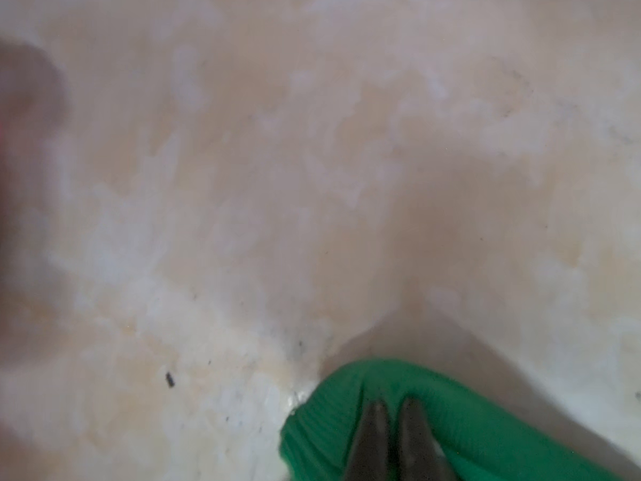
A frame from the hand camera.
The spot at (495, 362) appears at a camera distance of 12.0 centimeters.
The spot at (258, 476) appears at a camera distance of 14.9 centimeters.
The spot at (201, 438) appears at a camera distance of 15.5 centimeters.
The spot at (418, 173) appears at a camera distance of 12.4 centimeters.
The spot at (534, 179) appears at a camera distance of 11.2 centimeters.
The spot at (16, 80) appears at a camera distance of 17.1 centimeters.
